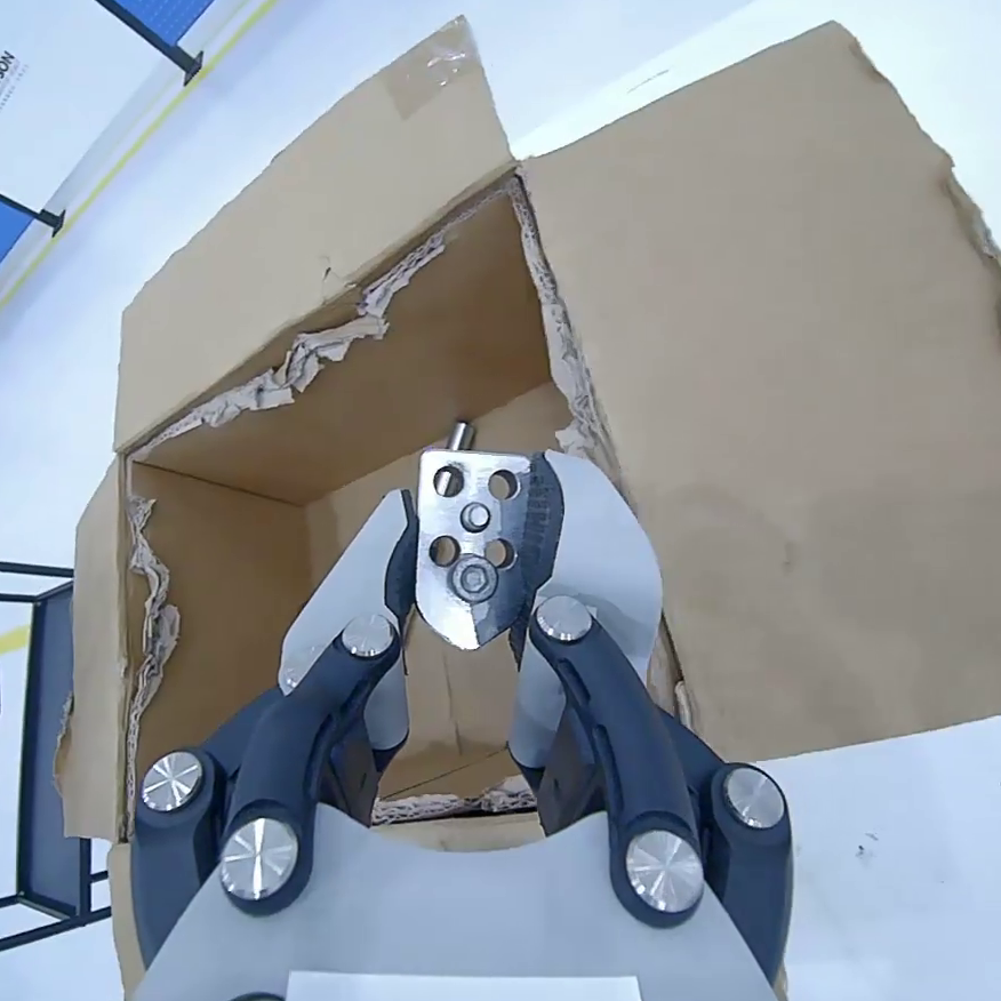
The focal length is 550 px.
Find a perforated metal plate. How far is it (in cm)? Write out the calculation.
Location: (470, 555)
Opposite edges: (467, 649), (475, 452)
Apparent size = √((475 - 467)² + (649 - 452)²) = 197 px
True size ≈ 4.1 cm
Depth = focal length × true size / apparent size = 550 × 4.1 / 197 = 11.4 cm
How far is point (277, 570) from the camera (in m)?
0.421
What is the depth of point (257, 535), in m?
0.414
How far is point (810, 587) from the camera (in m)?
0.143
